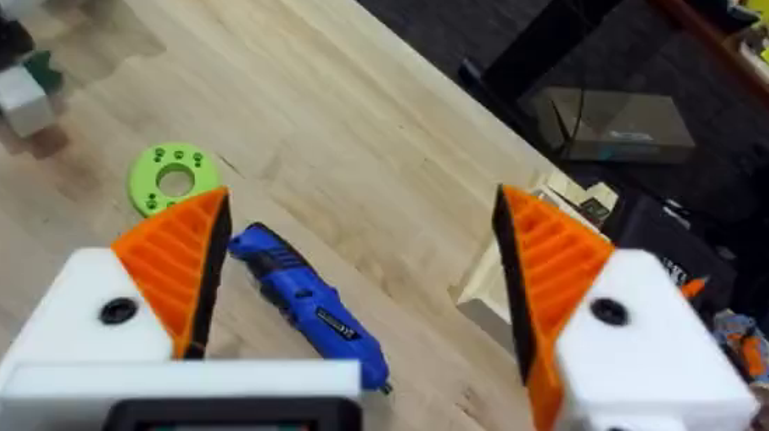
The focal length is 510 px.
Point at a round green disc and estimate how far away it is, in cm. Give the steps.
Position in the image: (172, 157)
Edge pixels: (128, 191), (208, 156)
Span in the image = √((208 − 128)² + (191 − 156)²) = 87 px
True span ≈ 8.5 cm
Distance = focal length × true span ÷ span in the image = 510 × 8.5 ÷ 87 = 49.8 cm
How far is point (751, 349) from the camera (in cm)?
66.9
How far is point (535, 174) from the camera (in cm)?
70.9
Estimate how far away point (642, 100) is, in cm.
205.3
